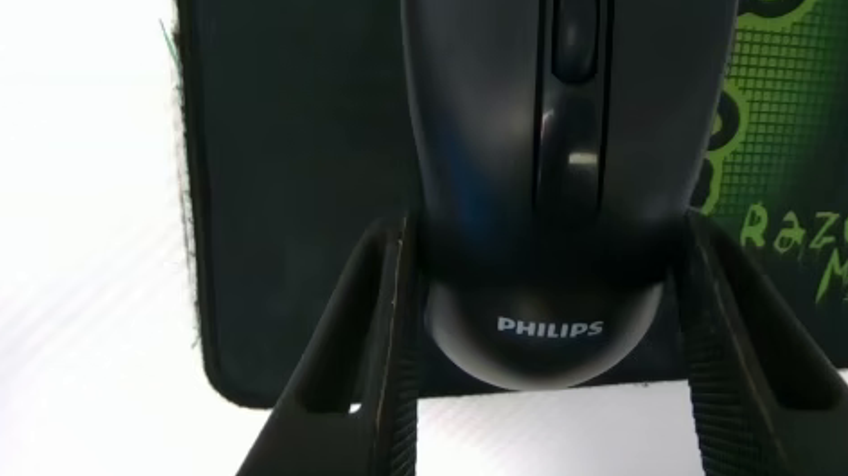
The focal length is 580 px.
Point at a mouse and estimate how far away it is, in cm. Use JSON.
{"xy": [570, 22], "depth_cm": 9.2}
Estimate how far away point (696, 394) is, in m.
0.105
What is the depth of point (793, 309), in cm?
22.7
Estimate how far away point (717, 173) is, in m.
0.203
